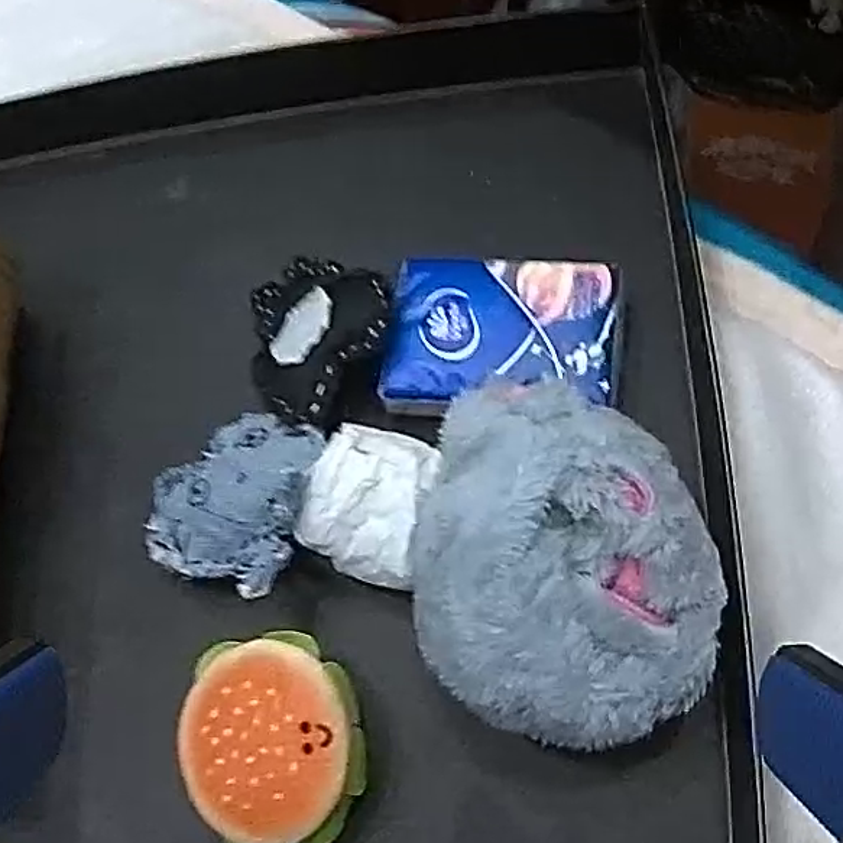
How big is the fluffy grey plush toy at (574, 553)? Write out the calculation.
Actual size ≈ 8.5 cm
Edges: (525, 735), (614, 410)
Size in pixels = √((614 − 525)² + (735 − 410)²) = 337 px
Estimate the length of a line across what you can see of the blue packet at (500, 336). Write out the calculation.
Actual size ≈ 7.2 cm
Edges: (389, 336), (618, 336)
Size in pixels = 618 − 389 = 229 px
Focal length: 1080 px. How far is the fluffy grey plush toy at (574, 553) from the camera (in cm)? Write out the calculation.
Distance from the camera = focal length × actual size / size in pixels = 1080 × 8.5 / 337 = 27.2 cm
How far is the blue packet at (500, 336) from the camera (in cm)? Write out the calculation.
Distance from the camera = focal length × actual size / size in pixels = 1080 × 7.2 / 229 = 34.0 cm
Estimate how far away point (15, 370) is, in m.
0.39
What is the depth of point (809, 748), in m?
0.11
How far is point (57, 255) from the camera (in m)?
0.42
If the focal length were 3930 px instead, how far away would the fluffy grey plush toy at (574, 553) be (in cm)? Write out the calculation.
Distance from the camera = focal length × actual size / size in pixels = 3930 × 8.5 / 337 = 99.1 cm
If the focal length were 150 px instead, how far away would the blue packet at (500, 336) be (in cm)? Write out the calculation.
Distance from the camera = focal length × actual size / size in pixels = 150 × 7.2 / 229 = 4.7 cm
